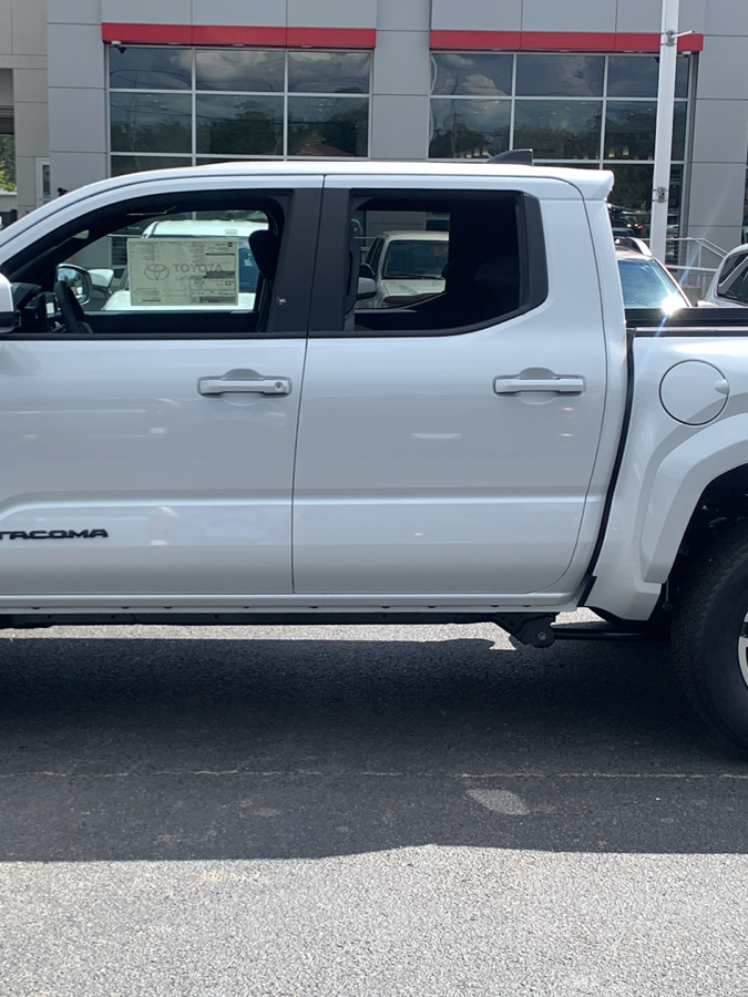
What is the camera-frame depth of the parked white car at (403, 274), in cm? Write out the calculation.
Opposite edges: (364, 263), (447, 263)
Real size parallel to the image plane ≈ 30.9 cm
Size in pixels = 447 − 364 = 83 px
Focal length ≈ 1480 px
Distance = focal length × real size / size in pixels = 1480 × 30.9 / 83 = 551.0 cm
